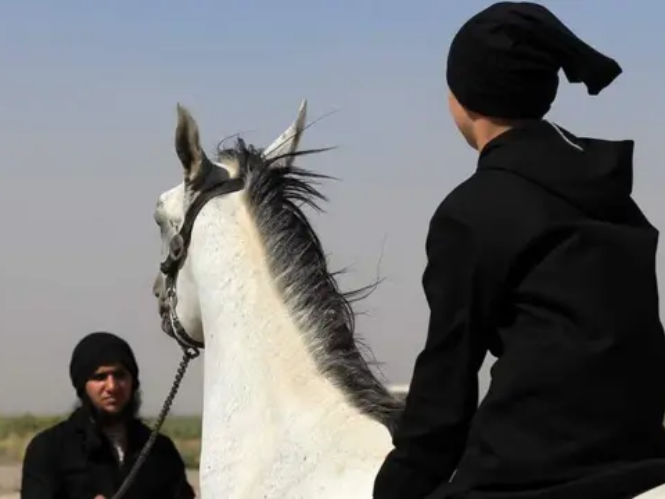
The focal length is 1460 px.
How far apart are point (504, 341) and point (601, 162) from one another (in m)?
0.47

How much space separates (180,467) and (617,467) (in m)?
4.14

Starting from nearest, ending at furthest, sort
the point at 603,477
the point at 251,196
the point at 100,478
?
the point at 603,477 < the point at 251,196 < the point at 100,478

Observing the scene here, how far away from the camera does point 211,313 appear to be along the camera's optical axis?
193 inches

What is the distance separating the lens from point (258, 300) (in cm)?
467

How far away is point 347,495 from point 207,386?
93cm

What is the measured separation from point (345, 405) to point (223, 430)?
1.58 ft

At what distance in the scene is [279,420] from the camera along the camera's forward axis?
14.7 ft

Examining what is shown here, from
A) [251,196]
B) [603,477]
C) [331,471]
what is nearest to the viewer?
[603,477]

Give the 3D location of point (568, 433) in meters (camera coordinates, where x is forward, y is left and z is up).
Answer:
(3.17, -0.52, -0.40)

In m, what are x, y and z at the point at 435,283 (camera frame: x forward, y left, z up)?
(3.23, -0.23, -0.08)

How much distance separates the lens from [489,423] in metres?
3.22

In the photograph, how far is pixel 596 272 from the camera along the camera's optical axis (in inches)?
126

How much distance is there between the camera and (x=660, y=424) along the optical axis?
10.9ft

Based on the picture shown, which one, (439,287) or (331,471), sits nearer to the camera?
(439,287)

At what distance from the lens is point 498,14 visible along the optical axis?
335 centimetres

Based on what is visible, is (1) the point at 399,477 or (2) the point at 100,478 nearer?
(1) the point at 399,477

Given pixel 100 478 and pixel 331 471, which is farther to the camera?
pixel 100 478

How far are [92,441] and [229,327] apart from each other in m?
2.24

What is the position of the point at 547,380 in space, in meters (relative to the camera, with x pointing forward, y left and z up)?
(3.16, -0.47, -0.29)

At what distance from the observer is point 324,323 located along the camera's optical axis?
4.55 m

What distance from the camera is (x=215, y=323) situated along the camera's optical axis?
191 inches

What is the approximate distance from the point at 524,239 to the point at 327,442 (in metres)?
1.30
